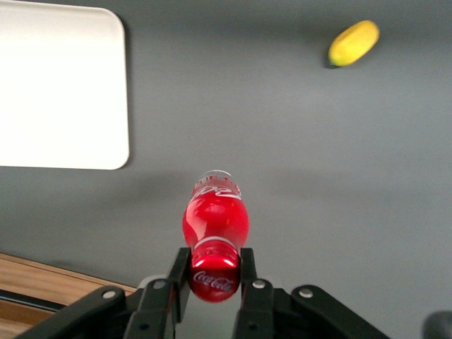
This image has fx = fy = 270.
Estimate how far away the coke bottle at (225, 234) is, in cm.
17.7
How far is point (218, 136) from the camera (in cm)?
50.4
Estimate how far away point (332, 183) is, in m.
0.55
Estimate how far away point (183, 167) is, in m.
0.51
